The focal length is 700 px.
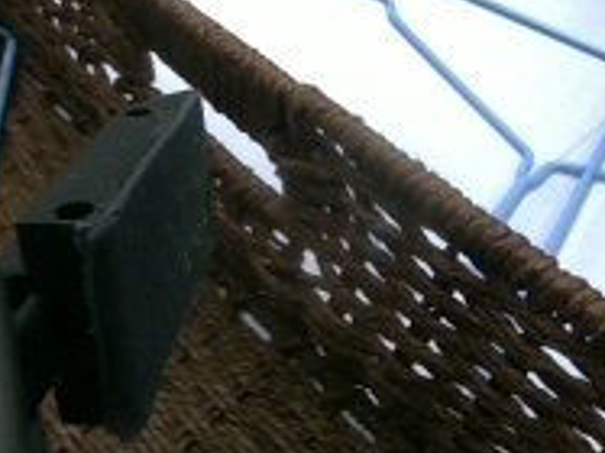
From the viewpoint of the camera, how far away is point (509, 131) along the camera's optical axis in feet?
1.098

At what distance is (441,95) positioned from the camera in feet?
1.161

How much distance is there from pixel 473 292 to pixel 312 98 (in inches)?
2.54

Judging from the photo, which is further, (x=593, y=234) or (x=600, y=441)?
(x=593, y=234)

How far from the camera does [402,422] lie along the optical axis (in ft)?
0.724

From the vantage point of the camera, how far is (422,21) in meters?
0.396

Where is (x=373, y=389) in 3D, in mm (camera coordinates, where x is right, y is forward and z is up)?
(23, 223, -52)

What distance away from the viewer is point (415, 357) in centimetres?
19.1

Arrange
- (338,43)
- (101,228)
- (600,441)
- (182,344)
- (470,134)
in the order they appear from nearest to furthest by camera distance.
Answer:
1. (101,228)
2. (600,441)
3. (182,344)
4. (470,134)
5. (338,43)

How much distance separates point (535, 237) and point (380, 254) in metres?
0.134

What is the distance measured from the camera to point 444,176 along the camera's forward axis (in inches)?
12.53

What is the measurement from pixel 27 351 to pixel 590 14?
40.6cm

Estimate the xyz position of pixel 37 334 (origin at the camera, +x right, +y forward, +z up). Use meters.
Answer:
(-0.028, 0.079, -0.011)

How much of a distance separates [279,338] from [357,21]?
211 mm

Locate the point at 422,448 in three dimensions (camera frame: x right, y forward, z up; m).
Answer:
(0.039, 0.223, -0.071)

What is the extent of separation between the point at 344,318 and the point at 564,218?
0.137 meters

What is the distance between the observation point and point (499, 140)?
0.333 meters

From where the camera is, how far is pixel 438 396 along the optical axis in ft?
0.626

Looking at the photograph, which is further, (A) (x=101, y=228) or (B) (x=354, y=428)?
(B) (x=354, y=428)

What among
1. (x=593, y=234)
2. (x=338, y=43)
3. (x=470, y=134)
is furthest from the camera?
(x=338, y=43)

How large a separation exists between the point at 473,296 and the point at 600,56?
27.0cm

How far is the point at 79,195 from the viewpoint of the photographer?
83 mm

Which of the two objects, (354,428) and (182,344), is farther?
(182,344)
